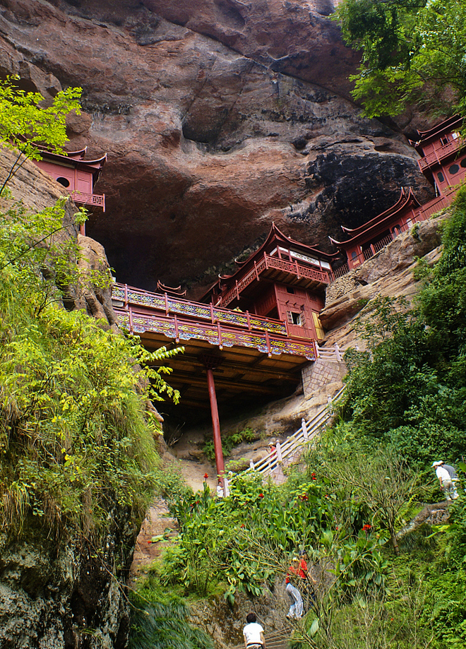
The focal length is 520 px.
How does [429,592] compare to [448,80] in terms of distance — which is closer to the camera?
[429,592]

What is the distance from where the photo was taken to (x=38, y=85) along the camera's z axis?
22337 millimetres

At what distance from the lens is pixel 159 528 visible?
11113mm

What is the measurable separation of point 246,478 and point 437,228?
11218 mm

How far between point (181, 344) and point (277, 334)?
14.6 ft

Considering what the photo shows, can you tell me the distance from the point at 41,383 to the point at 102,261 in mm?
8393

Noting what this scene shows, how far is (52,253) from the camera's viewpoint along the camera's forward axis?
27.6 ft

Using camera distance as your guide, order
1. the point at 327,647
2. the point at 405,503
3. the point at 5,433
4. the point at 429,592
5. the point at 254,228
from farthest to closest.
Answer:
the point at 254,228 → the point at 405,503 → the point at 429,592 → the point at 327,647 → the point at 5,433

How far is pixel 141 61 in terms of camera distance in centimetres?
2601

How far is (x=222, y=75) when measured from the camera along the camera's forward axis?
2692 centimetres

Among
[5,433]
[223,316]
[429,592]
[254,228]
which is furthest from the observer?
[254,228]

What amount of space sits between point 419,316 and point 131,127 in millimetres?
17660

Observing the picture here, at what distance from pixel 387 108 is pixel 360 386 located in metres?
8.96

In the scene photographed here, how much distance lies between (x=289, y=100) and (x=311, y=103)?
1.30 metres

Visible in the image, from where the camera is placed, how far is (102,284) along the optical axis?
834cm

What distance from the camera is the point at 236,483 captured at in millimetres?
12406

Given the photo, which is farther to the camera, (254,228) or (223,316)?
(254,228)

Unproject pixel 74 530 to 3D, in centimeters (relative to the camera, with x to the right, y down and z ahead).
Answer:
(-171, 220, 562)

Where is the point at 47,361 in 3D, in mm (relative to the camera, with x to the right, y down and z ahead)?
(-2118, 415, 5827)

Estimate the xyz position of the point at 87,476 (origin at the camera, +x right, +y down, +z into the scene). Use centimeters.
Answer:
(-161, 167, 574)

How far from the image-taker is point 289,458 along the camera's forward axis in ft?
48.1

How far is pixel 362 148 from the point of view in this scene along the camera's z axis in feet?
86.6
